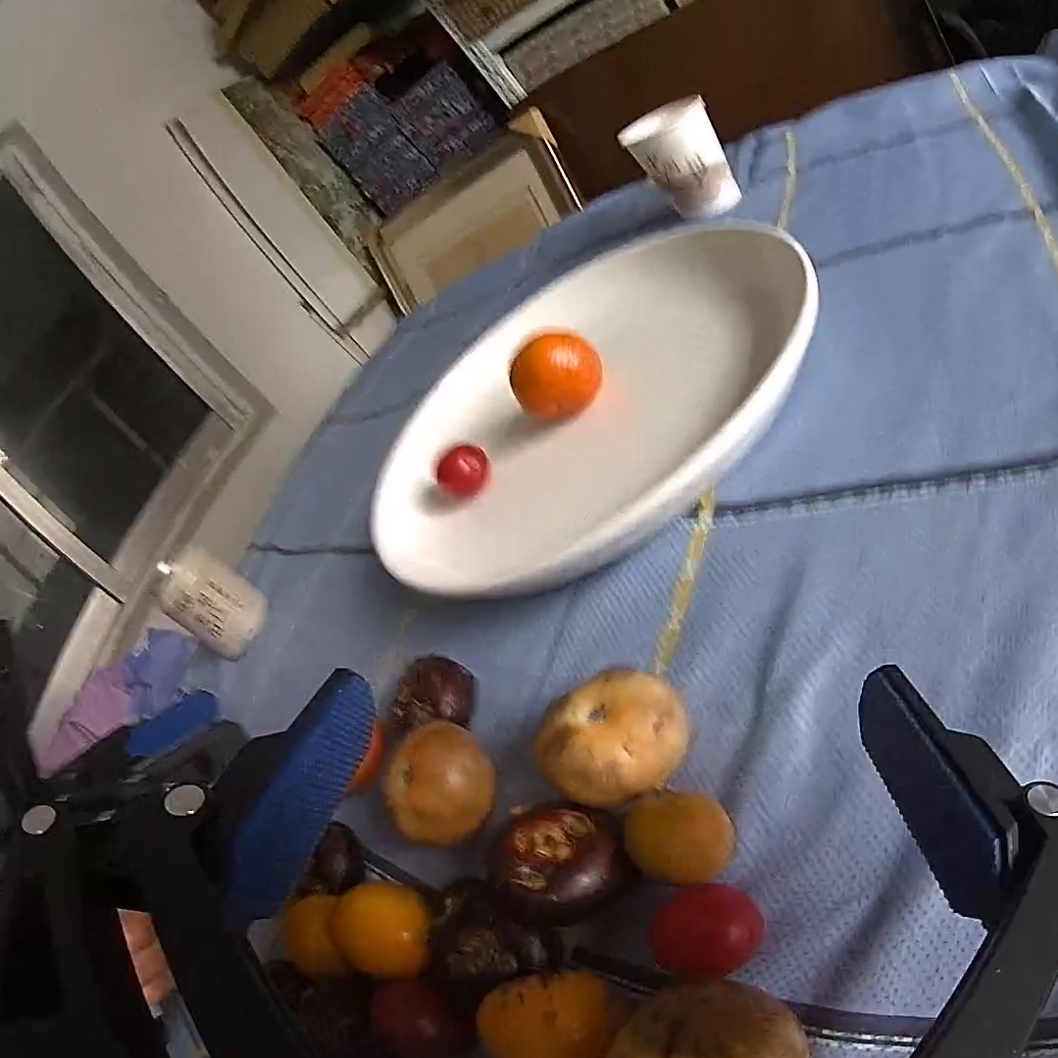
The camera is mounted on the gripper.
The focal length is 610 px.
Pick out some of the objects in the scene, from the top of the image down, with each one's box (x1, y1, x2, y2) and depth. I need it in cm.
1. white paper cup: [618, 96, 741, 218]; 38.6 cm
2. white oval plate: [371, 222, 819, 597]; 30.6 cm
3. orange fruit: [510, 331, 603, 420]; 29.5 cm
4. red cherry tomato: [435, 444, 489, 498]; 30.6 cm
5. dark brown chestnut: [387, 655, 478, 741]; 21.9 cm
6. brown potato: [533, 669, 689, 808]; 15.6 cm
7. brown potato: [383, 722, 495, 846]; 17.6 cm
8. orange fruit: [624, 790, 734, 884]; 13.5 cm
9. dark brown chestnut: [487, 802, 637, 927]; 14.0 cm
10. dark brown chestnut: [296, 822, 365, 897]; 19.0 cm
11. dark brown chestnut: [429, 879, 565, 1011]; 13.7 cm
12. orange fruit: [330, 882, 430, 979]; 14.6 cm
13. red cherry tomato: [648, 883, 766, 979]; 11.2 cm
14. orange fruit: [281, 895, 351, 980]; 15.0 cm

